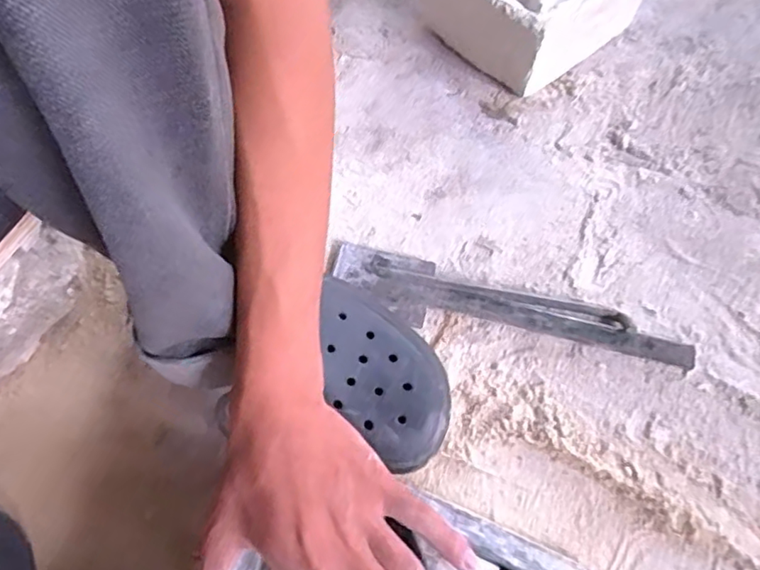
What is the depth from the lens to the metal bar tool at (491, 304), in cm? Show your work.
Opposite edges: (329, 269), (696, 361)
True size across the view ≈ 34.5 cm
Size in pixels = sqrt((696 - 329)^2 + (361 - 269)^2) = 378 px
Focal length ≈ 570 px
Depth = focal length * true size / size in pixels = 570 * 34.5 / 378 = 52.0 cm
